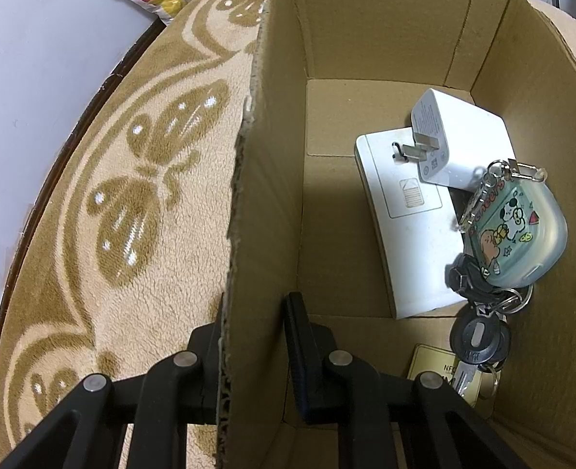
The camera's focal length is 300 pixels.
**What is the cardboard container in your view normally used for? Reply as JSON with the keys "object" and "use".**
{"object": "cardboard box", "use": "storing or carrying items"}

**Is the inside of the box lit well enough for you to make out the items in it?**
Yes, the inside is somewhat shaded, but the items are clear enough to make out.

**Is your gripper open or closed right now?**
Your gripper is open, with a gap between its two black fingers.

**Straight-line distance, point (57,231) to the white charger at (457,142)? (in inches) Tell me briefly.**
Just about 13.5 inches.

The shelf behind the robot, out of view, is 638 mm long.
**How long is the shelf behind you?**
638 mm long

**what is distance of the white charger at (457,142) to the camera
(in inches) Tell me briefly.**
Maybe 5.1 inches.

